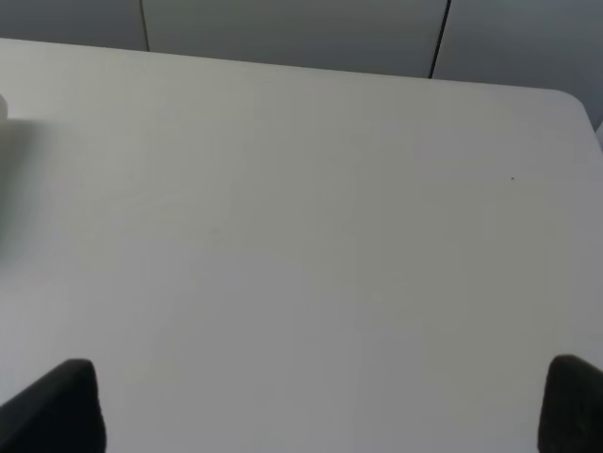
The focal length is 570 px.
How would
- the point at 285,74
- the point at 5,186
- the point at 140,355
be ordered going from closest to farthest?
the point at 140,355 < the point at 5,186 < the point at 285,74

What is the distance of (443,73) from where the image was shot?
75.8cm

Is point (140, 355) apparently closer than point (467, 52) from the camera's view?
Yes

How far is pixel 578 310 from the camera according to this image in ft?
1.477

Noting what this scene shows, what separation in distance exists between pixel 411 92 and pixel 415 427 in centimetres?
37.2

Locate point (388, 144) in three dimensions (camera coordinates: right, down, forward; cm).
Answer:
(8.3, -8.2, 56.2)

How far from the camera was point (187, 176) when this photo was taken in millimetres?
512

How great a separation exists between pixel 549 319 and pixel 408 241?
12.3cm

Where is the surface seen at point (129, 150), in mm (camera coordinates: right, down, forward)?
(-160, -71, 529)

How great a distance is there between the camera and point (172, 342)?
0.405 m

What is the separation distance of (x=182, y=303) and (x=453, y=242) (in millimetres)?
229

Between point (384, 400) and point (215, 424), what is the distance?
11.3cm

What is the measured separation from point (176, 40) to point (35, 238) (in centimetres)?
38.0

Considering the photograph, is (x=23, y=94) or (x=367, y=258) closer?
(x=367, y=258)

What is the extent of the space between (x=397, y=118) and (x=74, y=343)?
372mm

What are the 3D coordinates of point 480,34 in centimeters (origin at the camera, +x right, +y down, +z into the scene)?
(21.9, -23.9, 71.4)

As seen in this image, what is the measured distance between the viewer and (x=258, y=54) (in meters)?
0.749

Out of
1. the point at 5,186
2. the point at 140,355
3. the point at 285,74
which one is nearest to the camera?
the point at 140,355

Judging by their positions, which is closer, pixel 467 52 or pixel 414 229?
pixel 414 229

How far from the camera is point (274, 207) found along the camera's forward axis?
0.497 m

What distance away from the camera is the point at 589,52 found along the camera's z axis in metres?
0.724

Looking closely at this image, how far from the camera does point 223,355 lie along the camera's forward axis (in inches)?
15.81

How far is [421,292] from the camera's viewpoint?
1.477 feet
